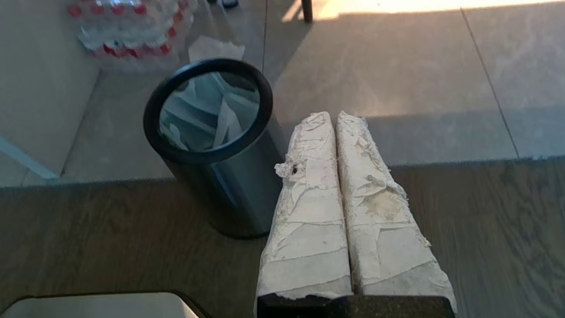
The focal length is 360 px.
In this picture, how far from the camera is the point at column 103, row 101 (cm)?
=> 105.4cm
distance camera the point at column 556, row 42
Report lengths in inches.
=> 36.9in
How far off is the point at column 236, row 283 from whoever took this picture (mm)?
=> 752mm
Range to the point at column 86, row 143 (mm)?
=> 988mm
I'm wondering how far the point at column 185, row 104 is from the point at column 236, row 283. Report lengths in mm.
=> 377mm
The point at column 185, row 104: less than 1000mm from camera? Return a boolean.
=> true
